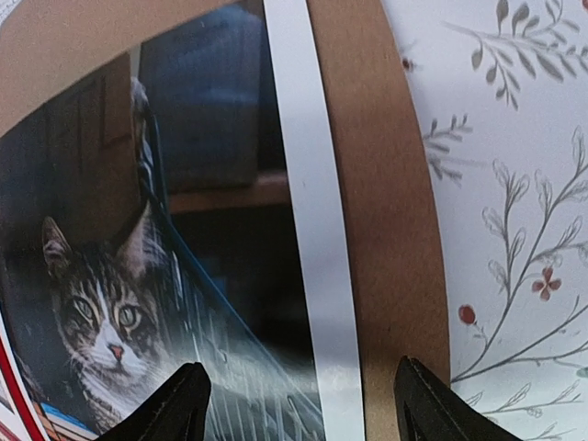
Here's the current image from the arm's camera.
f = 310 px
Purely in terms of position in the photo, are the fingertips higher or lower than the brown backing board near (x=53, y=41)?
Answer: In the photo, the fingertips appear lower than the brown backing board near (x=53, y=41).
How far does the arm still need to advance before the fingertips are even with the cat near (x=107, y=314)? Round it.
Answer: Measured along the approach axis, the fingertips are short of the cat near (x=107, y=314) by 4 centimetres.
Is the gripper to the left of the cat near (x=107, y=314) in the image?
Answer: No.
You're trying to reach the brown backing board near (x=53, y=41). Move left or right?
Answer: Horizontally, the brown backing board near (x=53, y=41) is offset from the gripper to the left.
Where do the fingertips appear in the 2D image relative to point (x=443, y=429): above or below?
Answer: In the 2D image, the fingertips are above point (x=443, y=429).
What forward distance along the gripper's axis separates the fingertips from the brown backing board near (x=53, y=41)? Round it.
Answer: Looking down the gripper's axis, the fingertips are behind the brown backing board near (x=53, y=41) by 11 centimetres.
